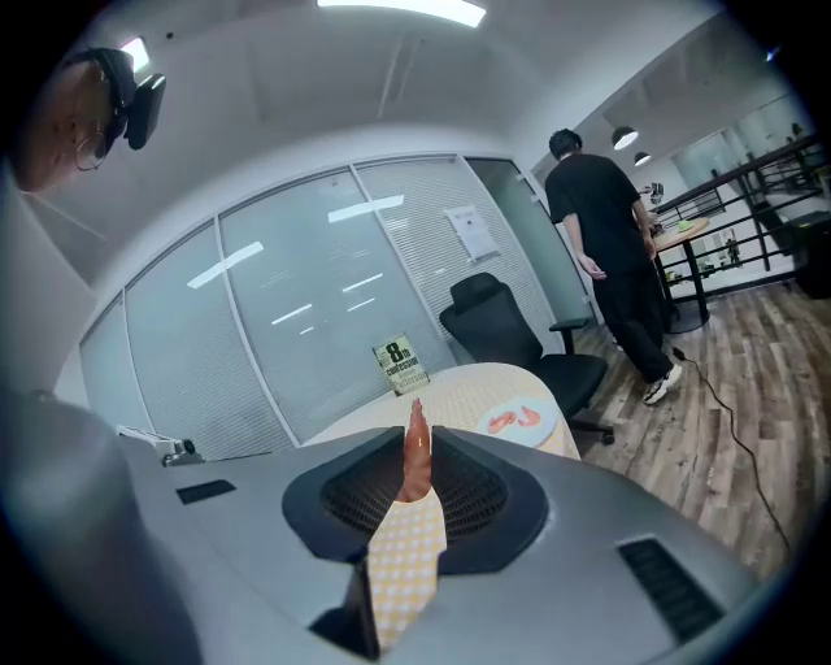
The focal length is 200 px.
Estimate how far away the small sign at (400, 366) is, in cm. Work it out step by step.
True size ≈ 15.6 cm
Opposite edges: (386, 374), (416, 358)
Size in pixels = √((416 − 386)² + (374 − 358)²) = 34 px
Distance from the camera = focal length × true size ÷ size in pixels = 200 × 15.6 ÷ 34 = 91.8 cm
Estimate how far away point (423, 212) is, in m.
1.369
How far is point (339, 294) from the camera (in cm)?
113.7
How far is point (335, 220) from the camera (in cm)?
117.6
